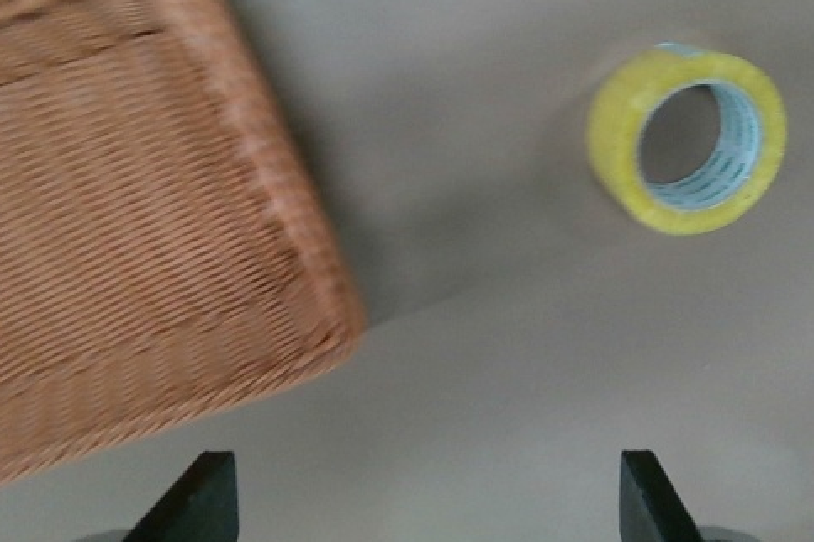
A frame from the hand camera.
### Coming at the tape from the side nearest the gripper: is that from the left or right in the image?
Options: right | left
left

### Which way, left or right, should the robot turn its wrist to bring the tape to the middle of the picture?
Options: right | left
right

